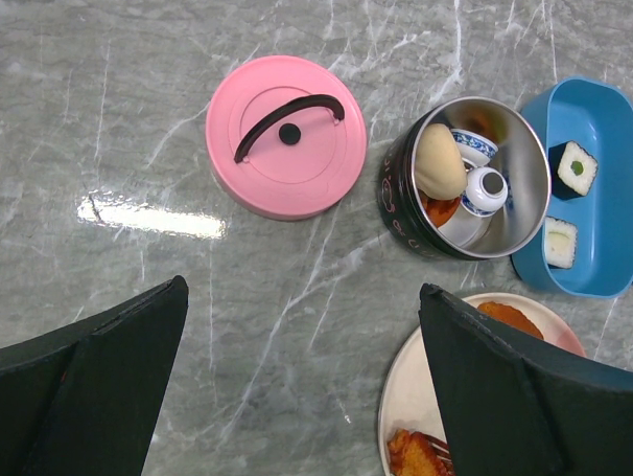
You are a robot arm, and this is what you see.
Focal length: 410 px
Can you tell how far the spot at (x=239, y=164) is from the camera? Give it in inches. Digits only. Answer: 11.6
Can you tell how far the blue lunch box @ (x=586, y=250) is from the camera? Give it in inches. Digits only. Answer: 15.0
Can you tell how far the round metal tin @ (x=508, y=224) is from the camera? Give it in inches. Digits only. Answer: 12.8
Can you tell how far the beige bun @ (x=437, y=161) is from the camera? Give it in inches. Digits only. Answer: 11.5
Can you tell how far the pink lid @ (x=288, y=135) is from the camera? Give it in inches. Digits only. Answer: 11.9
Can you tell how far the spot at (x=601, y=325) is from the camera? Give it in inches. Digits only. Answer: 15.2
